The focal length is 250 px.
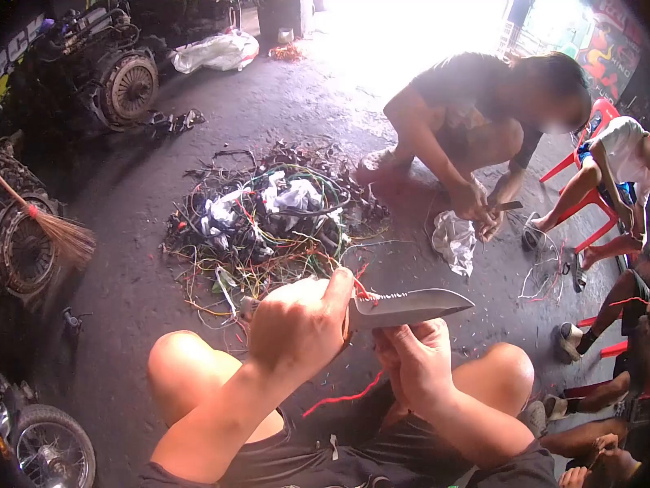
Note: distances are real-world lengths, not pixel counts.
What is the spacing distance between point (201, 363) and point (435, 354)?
28.2cm

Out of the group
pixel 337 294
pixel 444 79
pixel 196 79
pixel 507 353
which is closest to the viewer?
pixel 337 294

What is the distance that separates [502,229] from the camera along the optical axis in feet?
3.043

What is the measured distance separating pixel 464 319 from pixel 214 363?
2.684 feet

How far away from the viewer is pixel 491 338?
74.1 cm

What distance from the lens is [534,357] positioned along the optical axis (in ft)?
2.334

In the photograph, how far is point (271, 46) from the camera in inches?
60.76

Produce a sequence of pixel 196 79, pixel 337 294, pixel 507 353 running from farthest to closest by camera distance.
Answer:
pixel 196 79
pixel 507 353
pixel 337 294

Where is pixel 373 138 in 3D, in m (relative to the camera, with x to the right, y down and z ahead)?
(0.233, -0.509, 1.116)

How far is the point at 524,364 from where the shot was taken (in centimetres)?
26.0

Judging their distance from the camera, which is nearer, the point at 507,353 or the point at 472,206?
the point at 507,353

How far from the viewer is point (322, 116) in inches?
45.77

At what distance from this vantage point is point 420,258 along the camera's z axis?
0.861m

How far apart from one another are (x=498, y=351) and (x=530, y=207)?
1.138 m

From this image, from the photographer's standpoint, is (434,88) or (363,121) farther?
(363,121)

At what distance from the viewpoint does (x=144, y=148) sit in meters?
1.037

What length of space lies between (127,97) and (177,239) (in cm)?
108.7

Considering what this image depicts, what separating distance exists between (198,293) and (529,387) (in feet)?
3.080

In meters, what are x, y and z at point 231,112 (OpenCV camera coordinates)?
(-0.523, -0.741, 1.187)

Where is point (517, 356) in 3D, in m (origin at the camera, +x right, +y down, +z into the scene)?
(0.303, 0.173, 0.272)

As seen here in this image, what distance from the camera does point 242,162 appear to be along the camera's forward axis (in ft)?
3.335

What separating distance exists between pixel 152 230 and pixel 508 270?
1.523 m
